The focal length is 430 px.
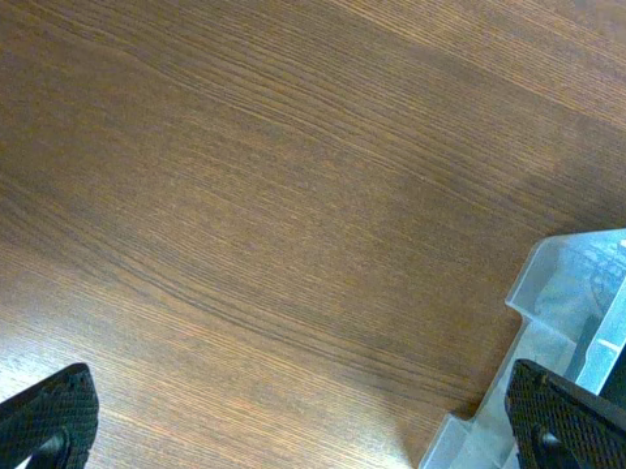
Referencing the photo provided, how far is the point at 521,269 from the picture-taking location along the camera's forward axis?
1.164 feet

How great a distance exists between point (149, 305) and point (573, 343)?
0.300 m

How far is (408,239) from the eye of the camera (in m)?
0.350

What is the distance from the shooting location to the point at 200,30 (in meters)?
0.337

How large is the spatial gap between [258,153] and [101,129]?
12.8 cm

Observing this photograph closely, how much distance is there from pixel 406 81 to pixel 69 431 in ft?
1.097

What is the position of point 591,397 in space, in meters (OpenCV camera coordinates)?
(0.049, 0.029, 0.074)

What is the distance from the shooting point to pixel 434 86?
34.7cm

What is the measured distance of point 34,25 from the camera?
331mm

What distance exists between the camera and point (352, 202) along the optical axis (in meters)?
0.347

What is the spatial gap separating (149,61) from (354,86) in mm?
166

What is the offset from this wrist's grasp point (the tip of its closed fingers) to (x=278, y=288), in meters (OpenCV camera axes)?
(-0.026, 0.010, 0.251)

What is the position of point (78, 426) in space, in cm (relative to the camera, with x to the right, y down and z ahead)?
(-4.9, 4.0, 8.7)

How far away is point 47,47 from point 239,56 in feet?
0.503

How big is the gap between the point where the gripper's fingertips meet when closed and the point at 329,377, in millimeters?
269

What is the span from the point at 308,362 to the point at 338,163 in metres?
0.165

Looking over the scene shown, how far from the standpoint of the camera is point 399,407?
35.4cm

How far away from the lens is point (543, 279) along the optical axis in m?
0.338

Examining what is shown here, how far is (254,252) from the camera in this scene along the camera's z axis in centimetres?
34.4

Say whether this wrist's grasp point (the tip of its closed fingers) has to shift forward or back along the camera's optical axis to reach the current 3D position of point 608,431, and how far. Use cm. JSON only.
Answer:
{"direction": "back", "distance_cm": 3.0}

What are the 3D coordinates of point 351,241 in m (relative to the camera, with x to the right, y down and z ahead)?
(0.031, 0.006, 0.348)

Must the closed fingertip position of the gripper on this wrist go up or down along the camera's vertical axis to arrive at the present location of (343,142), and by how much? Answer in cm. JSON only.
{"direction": "up", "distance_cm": 10.9}
